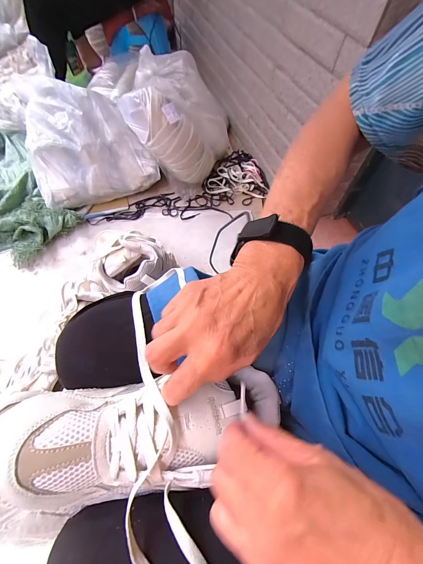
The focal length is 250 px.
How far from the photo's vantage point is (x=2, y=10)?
5.194 feet

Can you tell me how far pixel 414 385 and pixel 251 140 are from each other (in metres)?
1.05

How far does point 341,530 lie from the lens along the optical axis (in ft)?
0.39

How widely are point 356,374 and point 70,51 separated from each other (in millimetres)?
1871

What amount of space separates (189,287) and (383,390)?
0.516 feet

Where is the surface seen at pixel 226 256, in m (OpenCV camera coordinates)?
(0.049, -0.084, 0.830)

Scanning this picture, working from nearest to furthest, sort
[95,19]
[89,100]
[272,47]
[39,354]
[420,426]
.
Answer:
[420,426] < [39,354] < [272,47] < [89,100] < [95,19]

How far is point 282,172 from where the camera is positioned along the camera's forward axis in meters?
0.24

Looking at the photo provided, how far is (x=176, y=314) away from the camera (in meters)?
0.20

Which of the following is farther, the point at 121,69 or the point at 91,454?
the point at 121,69

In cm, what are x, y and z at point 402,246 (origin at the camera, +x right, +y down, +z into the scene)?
(14.8, -2.7, 19.6)

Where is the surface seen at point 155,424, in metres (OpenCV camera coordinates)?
(-0.045, 0.115, 0.204)

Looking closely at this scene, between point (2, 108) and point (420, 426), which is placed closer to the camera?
point (420, 426)

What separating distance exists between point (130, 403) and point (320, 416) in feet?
0.55

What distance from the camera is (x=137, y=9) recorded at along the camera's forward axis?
1.19m

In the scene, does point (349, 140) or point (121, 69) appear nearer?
point (349, 140)

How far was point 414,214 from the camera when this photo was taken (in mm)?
202

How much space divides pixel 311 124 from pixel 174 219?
0.71 metres

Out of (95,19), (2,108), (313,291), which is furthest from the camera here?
(95,19)

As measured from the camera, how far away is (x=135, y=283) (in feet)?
1.52

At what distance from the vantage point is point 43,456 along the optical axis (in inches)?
7.06

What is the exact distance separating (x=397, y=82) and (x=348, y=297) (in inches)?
6.80

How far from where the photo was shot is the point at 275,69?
746 millimetres
